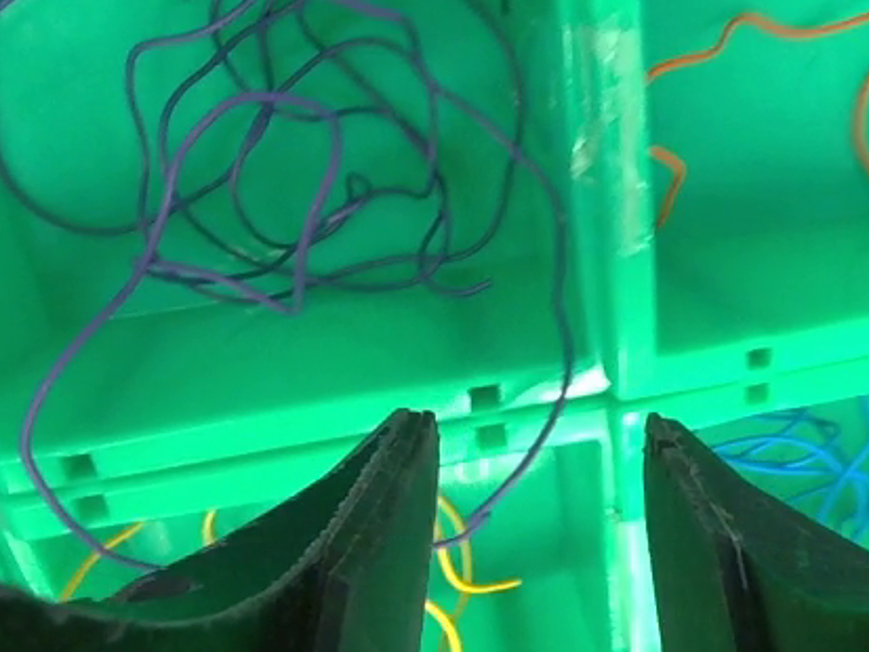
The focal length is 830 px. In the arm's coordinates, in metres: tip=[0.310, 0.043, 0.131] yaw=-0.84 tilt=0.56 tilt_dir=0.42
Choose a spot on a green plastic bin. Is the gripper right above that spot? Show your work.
Green plastic bin: at (781, 266)
Spot straight below the gripper: (499, 335)
Gap right in the picture: about 0.082 m
Gap up in the picture: about 0.007 m
Picture right, in the arm's axes = (cos(yaw), sin(yaw)) = (cos(-0.84), sin(-0.84)) = (0.667, -0.745)
Picture up, in the arm's axes = (-sin(yaw), cos(yaw)) = (0.745, 0.667)
Move = gap right * picture right + gap up * picture up = 0.082 * (0.667, -0.745) + 0.007 * (0.745, 0.667) = (0.060, -0.056) m
Goal = tip + move = (0.310, 0.043) + (0.060, -0.056) = (0.370, -0.013) m
Distance to move = sqrt(0.060^2 + (-0.056)^2) = 0.082 m
Lined up (within 0.02 m)? 0.082 >= 0.02, so no
